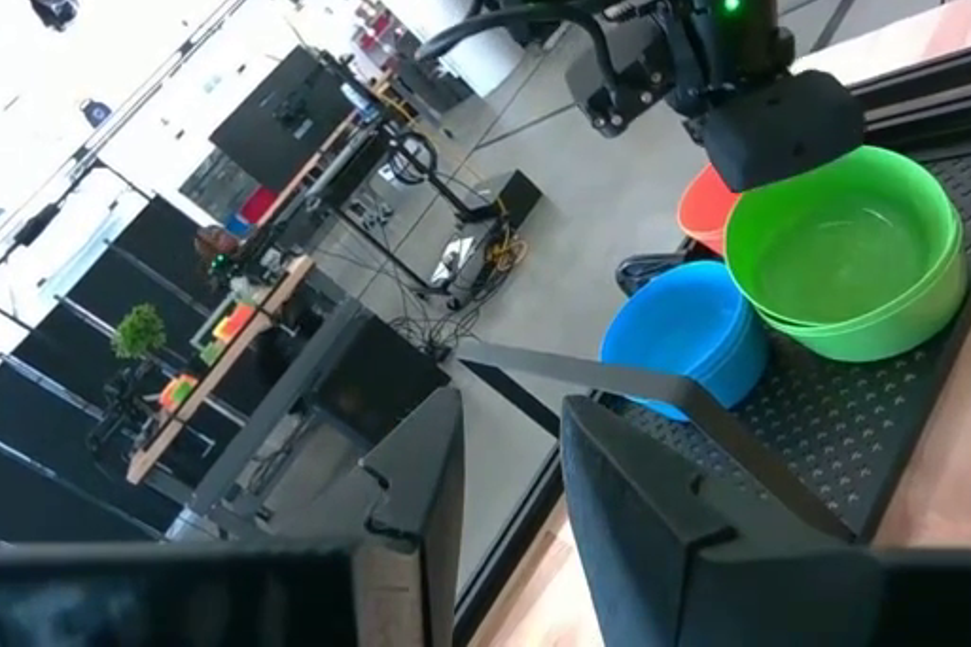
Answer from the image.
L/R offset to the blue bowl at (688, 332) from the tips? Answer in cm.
Something like 17.3 cm right.
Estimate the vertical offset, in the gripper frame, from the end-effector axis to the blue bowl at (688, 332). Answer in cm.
Move 12.8 cm down.
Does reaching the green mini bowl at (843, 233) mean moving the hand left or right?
For the green mini bowl at (843, 233), it's right.
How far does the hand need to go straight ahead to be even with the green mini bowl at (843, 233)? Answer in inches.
Roughly 12.4 in ahead of the tips.
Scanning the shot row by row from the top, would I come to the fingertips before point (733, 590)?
Yes.
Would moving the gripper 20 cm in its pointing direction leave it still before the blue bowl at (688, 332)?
yes
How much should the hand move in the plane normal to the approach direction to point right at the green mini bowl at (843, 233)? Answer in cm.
Go 25.2 cm right and 3.6 cm down.
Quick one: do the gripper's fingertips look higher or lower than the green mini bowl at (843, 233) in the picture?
In the picture, the gripper's fingertips appear lower than the green mini bowl at (843, 233).
